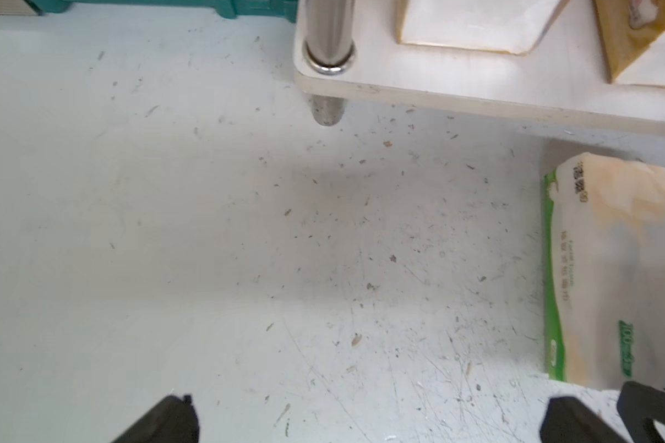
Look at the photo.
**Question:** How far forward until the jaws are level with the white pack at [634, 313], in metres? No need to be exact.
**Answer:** The white pack at [634, 313]: 0.10 m.

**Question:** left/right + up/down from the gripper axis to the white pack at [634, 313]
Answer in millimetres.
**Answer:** To center the white pack at [634, 313] on the tool axis, the gripper moves 151 mm to the right and 59 mm down.

